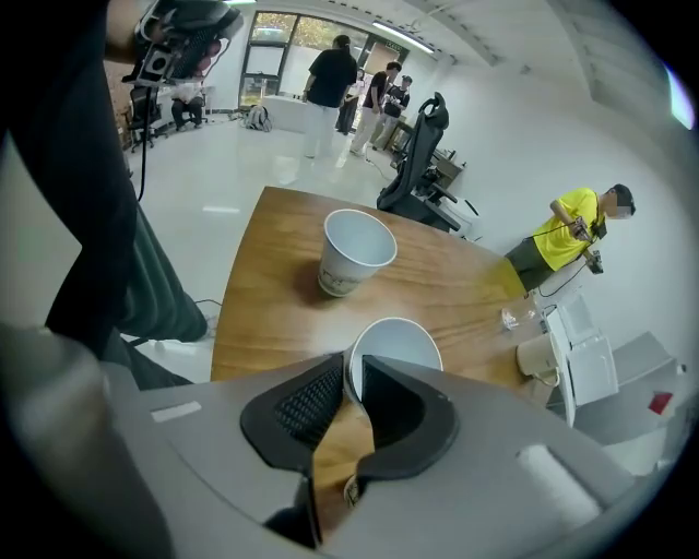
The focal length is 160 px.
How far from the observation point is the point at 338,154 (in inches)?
91.53

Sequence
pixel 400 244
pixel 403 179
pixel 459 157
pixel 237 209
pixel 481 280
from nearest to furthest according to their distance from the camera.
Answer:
pixel 400 244
pixel 481 280
pixel 403 179
pixel 237 209
pixel 459 157

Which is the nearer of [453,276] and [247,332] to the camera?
[247,332]

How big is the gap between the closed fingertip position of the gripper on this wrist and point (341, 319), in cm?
8.6

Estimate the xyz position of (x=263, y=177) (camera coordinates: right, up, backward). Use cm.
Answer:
(-91.2, 99.5, -141.7)

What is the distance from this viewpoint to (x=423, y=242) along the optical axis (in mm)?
352

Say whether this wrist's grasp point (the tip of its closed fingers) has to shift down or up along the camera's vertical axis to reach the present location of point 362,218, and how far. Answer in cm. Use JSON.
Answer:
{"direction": "up", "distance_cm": 11.4}

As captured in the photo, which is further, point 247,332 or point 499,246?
point 499,246

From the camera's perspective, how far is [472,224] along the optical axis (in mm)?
1698

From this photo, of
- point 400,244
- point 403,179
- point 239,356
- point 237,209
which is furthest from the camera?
point 237,209

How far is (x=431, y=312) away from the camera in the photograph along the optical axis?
24.9 cm

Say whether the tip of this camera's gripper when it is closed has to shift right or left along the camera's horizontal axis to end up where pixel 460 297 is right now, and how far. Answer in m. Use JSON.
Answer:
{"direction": "right", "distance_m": 0.226}

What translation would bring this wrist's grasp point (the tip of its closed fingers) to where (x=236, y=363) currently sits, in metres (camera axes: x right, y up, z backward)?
(-0.104, -0.032, -0.020)

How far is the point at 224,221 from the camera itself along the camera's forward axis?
39.60 inches

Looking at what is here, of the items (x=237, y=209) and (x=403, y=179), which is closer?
(x=403, y=179)

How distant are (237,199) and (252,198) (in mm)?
132

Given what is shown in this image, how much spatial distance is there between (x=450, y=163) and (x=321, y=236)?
9.119 ft

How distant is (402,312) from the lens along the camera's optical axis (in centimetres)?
22.9

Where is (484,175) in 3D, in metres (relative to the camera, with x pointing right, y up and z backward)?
(1.796, 1.363, -1.687)

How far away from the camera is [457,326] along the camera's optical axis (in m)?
0.25

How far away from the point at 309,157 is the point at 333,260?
8.144ft

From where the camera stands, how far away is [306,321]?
0.17 meters

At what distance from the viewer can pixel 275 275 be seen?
0.622ft

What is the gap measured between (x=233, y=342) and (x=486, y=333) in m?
0.42

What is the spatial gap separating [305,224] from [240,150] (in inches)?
96.45

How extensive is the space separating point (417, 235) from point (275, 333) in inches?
13.50

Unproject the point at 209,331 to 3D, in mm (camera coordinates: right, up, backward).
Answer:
(-693, -273, -620)
